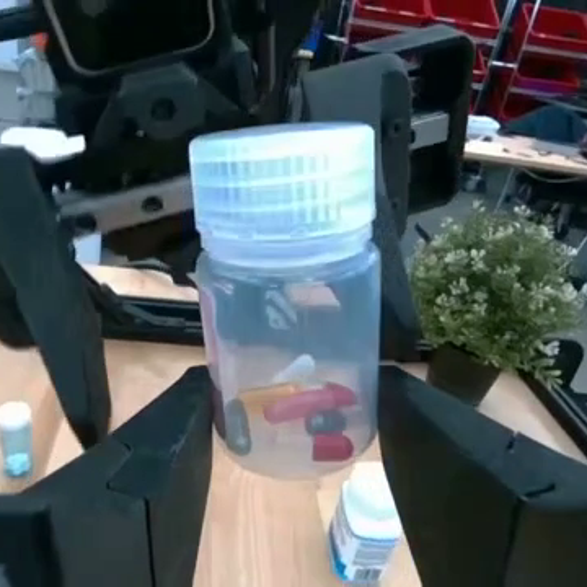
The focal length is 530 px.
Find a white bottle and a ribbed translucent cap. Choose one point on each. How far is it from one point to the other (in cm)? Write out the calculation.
White bottle: at (366, 524), depth: about 36.6 cm
Ribbed translucent cap: at (282, 178), depth: about 7.6 cm
Gap across the image: about 19.3 cm
Depth gap = 36.6 - 7.6 = 29.0 cm
Distance = sqrt(gap across the image^2 + depth gap^2) = sqrt(19.3^2 + 29.0^2) = 34.8 cm
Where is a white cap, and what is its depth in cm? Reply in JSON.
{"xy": [12, 414], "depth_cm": 41.4}
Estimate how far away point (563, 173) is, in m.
2.68
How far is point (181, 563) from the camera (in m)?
0.08
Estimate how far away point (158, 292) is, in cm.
71.6
